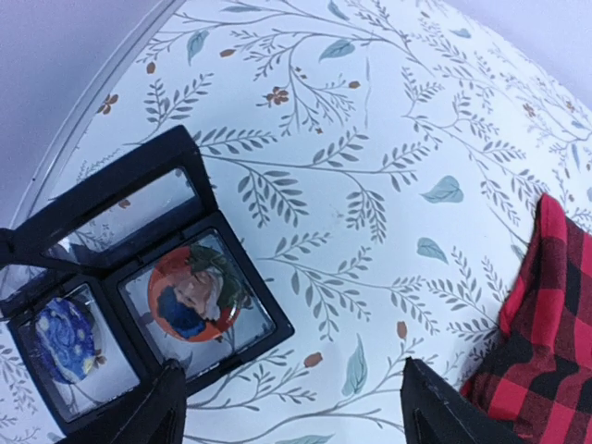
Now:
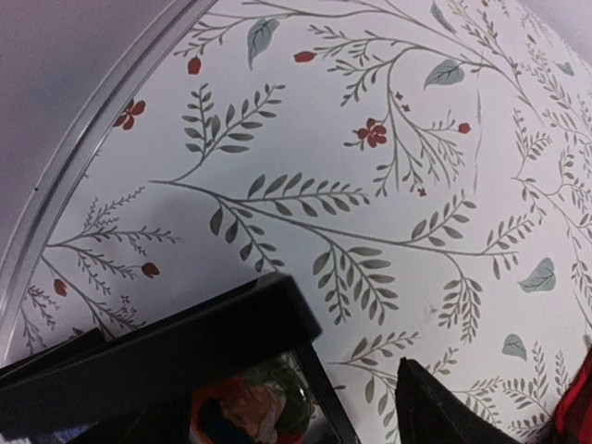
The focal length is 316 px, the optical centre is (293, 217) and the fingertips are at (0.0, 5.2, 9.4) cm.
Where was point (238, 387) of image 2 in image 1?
[187, 274]
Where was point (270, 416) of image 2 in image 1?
[213, 295]
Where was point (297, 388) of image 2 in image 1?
[230, 270]
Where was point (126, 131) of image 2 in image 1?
[105, 115]
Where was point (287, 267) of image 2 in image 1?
[219, 189]
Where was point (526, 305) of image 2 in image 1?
[434, 214]
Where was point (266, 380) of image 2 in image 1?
[208, 266]
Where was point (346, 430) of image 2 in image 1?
[277, 314]
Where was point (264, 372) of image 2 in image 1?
[205, 260]
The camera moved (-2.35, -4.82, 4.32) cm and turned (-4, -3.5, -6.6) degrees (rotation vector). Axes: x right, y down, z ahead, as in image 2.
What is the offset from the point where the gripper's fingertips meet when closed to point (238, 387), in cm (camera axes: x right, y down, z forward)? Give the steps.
In image 1: (187, 274)
Lens distortion: too large to triangulate
Depth ~ 9.7 cm
Right of the camera ~ -1.9 cm
Down from the camera ~ 5.8 cm
Offset = (right, down, depth) - fingertips = (-1.9, 5.8, 9.7) - (0.0, 5.2, 9.4) = (-1.9, 0.6, 0.3) cm
Is that point where the fingertips would close? yes
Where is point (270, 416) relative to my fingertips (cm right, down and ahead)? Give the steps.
In image 1: (213, 295)
Lens distortion: too large to triangulate
Depth ~ 9.5 cm
Right of the camera ~ -0.8 cm
Down from the camera ~ 7.0 cm
Offset = (right, down, depth) - fingertips = (-0.8, 7.0, 9.5) - (0.0, 5.2, 9.4) = (-0.8, 1.8, 0.1) cm
Is that point where the fingertips would close? maybe
